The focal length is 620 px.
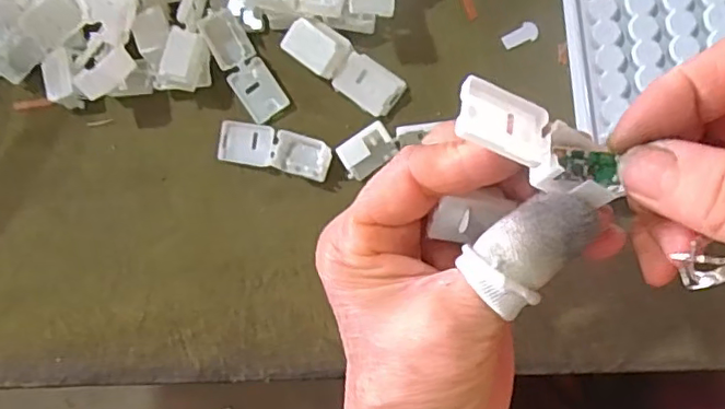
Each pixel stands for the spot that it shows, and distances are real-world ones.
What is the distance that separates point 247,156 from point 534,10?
15.5 centimetres

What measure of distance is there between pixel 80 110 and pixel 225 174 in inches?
3.40

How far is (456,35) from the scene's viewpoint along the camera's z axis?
0.988 ft

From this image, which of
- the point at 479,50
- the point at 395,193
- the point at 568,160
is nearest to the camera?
the point at 568,160

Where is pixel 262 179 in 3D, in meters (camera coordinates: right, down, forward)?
(-0.048, -0.012, 0.307)

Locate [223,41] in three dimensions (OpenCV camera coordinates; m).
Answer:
(-0.068, -0.080, 0.315)

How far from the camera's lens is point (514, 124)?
0.176 metres

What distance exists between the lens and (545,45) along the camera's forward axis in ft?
0.962

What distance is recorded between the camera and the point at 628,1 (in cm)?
26.8

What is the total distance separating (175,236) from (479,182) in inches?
7.18

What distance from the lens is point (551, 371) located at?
0.273 metres

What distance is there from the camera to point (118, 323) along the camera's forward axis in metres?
0.316

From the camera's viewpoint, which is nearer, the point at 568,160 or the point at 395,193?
the point at 568,160

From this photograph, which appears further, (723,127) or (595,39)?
(595,39)

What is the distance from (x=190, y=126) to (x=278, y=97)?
48 mm

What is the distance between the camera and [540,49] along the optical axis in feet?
0.963

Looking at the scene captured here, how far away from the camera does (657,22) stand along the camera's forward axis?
26.5 centimetres

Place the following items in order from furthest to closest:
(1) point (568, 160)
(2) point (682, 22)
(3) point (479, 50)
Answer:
(3) point (479, 50), (2) point (682, 22), (1) point (568, 160)

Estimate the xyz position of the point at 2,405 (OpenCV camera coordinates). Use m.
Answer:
(-0.645, 0.362, 1.151)

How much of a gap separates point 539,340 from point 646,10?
154 mm

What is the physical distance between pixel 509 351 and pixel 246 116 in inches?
6.86

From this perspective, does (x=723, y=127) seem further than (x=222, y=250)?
No

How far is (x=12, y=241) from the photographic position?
329 millimetres
